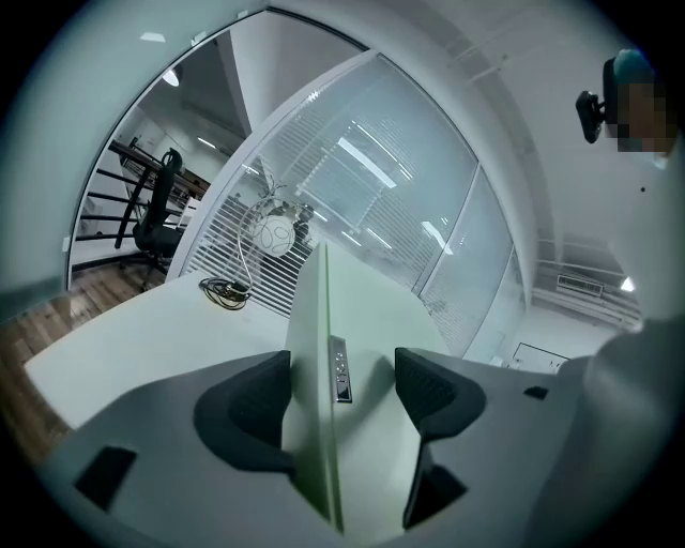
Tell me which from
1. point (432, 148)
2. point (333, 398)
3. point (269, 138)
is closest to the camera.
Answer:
point (333, 398)

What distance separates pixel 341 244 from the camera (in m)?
0.686

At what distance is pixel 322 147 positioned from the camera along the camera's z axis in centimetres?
56.9

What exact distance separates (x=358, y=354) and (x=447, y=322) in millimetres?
1242

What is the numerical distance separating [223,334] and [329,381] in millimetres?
402

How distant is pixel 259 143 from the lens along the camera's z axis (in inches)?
18.76

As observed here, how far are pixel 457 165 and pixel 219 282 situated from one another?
1426 millimetres

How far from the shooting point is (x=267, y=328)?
481 millimetres

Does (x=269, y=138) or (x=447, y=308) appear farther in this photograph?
(x=447, y=308)

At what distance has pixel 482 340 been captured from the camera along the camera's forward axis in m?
1.340

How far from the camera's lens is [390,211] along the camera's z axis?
2.373 feet

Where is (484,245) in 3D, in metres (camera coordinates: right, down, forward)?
(1.133, -0.229, 1.040)

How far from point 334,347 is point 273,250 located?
1.427 ft

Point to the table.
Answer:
(140, 344)

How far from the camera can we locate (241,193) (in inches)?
20.10

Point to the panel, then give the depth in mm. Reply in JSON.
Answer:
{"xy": [364, 311], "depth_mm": 108}

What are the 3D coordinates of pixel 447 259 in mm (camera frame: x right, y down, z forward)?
(650, -91, 894)

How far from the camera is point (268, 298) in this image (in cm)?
61.2

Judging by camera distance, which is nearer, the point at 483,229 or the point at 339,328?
the point at 339,328
